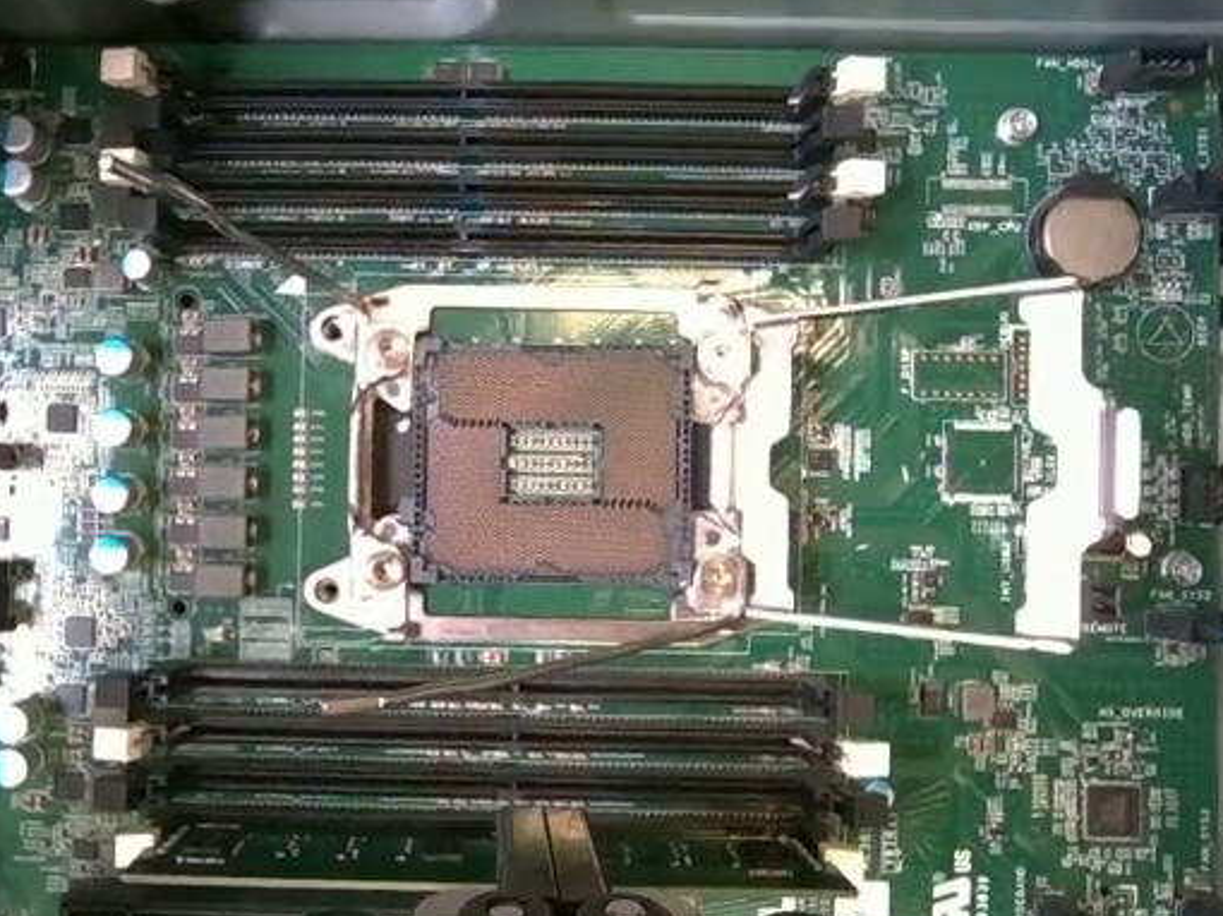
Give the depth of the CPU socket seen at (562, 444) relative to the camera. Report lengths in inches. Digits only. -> 8.0
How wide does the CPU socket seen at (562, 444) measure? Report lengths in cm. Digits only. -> 8.6
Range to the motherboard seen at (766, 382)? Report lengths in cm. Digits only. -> 19.4
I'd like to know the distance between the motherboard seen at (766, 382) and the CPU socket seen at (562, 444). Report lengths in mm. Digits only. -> 44
